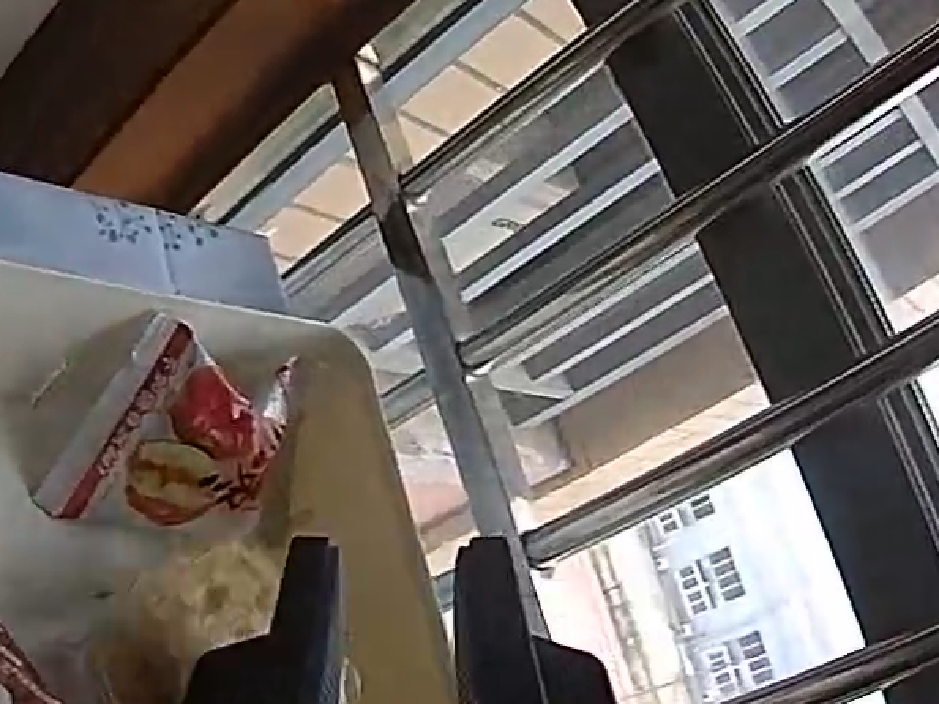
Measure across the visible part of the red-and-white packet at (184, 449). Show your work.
Actual size ~ 7.6 cm
Edge pixels: (88, 403), (261, 487)
Size in pixels = sqrt((261 - 88)**2 + (487 - 403)**2) = 192 px
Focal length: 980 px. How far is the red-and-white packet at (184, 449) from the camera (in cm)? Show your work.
Distance = focal length * actual size / size in pixels = 980 * 7.6 / 192 = 38.8 cm
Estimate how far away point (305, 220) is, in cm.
69.6
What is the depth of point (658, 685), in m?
0.44
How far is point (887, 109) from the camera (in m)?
0.40
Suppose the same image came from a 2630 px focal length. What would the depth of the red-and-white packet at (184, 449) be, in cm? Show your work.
Distance = focal length * actual size / size in pixels = 2630 * 7.6 / 192 = 104.1 cm
